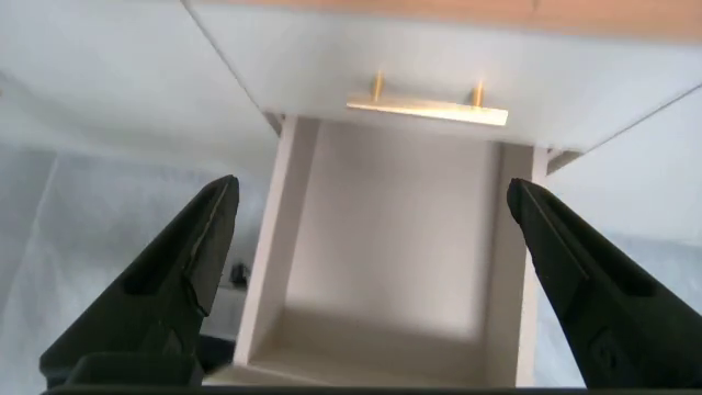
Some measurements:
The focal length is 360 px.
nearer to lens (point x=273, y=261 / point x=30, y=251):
Point x=273, y=261
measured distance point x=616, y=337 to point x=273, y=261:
44 cm
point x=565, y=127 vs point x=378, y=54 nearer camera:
Point x=378, y=54
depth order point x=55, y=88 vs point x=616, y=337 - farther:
Point x=55, y=88
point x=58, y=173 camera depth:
105 cm
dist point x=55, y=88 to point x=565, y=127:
62 cm
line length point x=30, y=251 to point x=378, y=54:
124 cm
